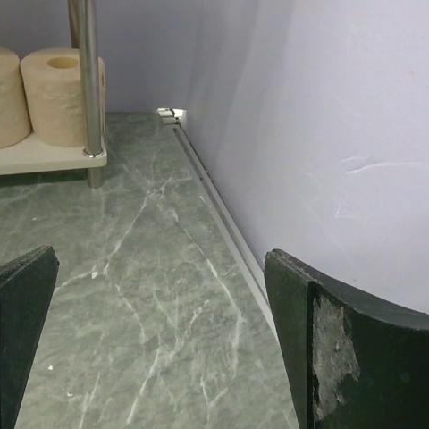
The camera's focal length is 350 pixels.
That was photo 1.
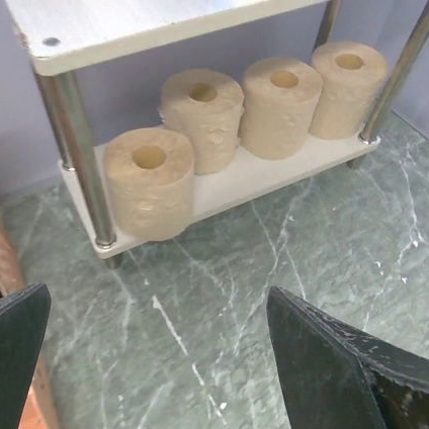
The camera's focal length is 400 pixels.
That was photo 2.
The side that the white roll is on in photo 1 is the left.
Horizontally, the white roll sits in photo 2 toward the right.
